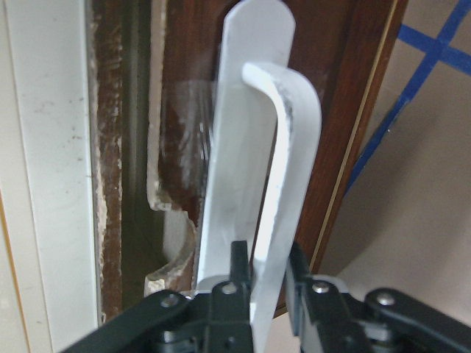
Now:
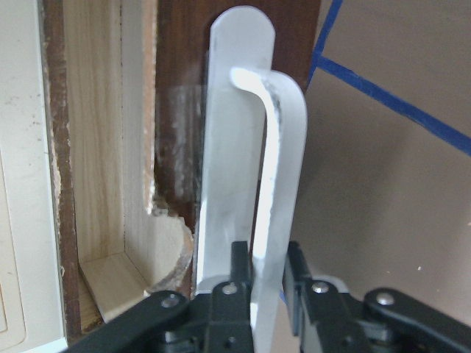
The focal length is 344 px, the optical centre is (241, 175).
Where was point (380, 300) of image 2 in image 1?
on the gripper
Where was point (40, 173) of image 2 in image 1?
[79, 202]
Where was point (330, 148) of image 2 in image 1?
[448, 172]
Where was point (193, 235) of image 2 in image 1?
moved
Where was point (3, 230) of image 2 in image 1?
[31, 274]
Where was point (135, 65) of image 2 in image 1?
hidden
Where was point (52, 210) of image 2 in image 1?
[93, 247]
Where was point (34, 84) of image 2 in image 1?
[75, 84]
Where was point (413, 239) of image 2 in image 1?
out of view
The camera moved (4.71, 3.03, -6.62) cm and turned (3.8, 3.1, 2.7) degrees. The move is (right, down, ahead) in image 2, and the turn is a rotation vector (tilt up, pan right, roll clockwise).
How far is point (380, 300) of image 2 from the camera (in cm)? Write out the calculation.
Same point in image 1: it moves with the camera, so can't triangulate
Depth by eye ~ 10.3 cm
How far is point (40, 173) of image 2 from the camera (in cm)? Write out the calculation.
Same point in image 1: (79, 202)
Lens distortion: small
Without the rotation = (79, 202) rotated by (-3.8, -3.1, -2.7) degrees = (56, 235)
Parallax in y = 235 - 173 = 62 px
Pixels from centre = 235 - 175 = 60 px
Depth = (focal length * move down - pixels from centre * move ahead) / parallax = (344 * 3.03 - 60 * (-6.62)) / 62 = (1042.32 - (-397.2)) / 62 = 1439.52 / 62 = 23.2 cm
